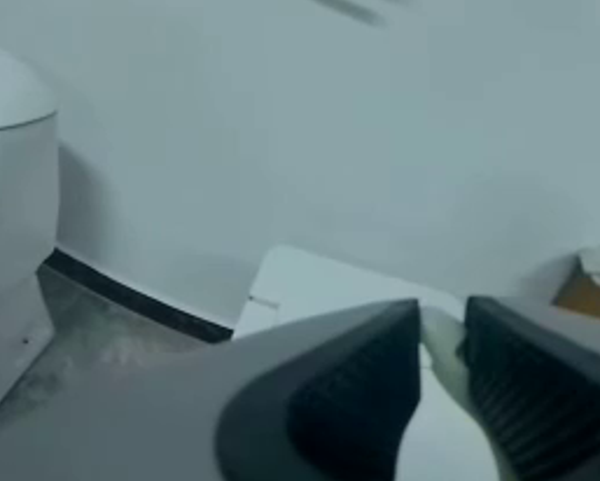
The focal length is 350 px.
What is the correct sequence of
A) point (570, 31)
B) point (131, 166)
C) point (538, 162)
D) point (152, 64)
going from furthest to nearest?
point (131, 166) → point (152, 64) → point (538, 162) → point (570, 31)

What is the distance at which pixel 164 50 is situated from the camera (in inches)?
26.17

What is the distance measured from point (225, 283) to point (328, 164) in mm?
440

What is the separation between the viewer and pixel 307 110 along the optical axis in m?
0.661

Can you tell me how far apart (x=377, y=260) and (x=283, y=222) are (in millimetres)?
229

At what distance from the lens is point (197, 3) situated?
59.7 cm

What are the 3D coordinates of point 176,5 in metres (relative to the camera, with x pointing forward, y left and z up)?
(0.609, 0.273, 0.424)

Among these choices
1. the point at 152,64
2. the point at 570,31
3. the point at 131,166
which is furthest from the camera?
the point at 131,166

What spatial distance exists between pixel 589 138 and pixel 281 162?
0.667m

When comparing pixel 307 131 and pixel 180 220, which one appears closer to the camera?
pixel 307 131

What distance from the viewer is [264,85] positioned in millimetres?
654

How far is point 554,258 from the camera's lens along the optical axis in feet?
2.398

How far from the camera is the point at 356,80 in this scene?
60.5cm

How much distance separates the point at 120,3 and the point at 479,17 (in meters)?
0.724

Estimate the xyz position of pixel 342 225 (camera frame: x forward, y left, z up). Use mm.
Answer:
(792, -90, 32)

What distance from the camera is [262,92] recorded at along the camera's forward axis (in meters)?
0.663

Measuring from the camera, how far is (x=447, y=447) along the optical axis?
0.469 meters

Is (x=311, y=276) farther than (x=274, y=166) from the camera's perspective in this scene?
No

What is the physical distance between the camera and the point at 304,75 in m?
0.624

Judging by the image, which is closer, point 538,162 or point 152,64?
point 538,162

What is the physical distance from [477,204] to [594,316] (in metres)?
0.408

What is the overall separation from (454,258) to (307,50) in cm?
56.6

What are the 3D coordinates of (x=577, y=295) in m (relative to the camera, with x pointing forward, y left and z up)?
(0.724, -0.669, -0.187)
